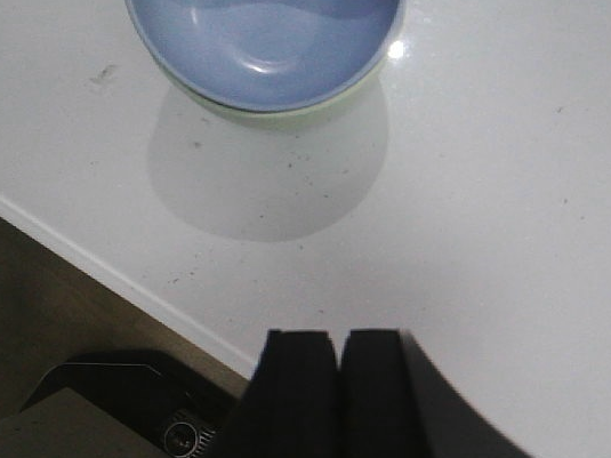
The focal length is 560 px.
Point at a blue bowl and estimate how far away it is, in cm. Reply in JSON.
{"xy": [259, 34], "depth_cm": 34.1}
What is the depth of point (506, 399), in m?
0.29
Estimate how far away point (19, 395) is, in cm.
98.7
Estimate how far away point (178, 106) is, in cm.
33.5
